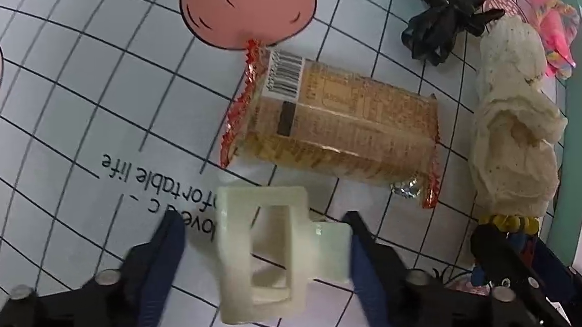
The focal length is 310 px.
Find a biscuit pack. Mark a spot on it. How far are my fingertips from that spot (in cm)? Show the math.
Where the fingertips would meet: pixel (258, 219), depth ~ 13.1 cm
Biscuit pack: pixel (337, 123), depth ~ 11.7 cm
Forward = object depth - fingertip depth = 11.7 - 13.1 = -1.4 cm
Right of the fingertips ~ 3.0 cm
Down from the fingertips ~ -4.0 cm
Total distance = sqrt(forward**2 + right**2 + down**2) = sqrt((-1.4)**2 + 3.0**2 + (-4.0)**2) = 5.2 cm
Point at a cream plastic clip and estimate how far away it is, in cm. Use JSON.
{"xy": [261, 275], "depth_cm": 13.0}
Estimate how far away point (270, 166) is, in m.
0.138
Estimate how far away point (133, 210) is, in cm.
12.9
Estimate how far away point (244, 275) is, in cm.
10.6
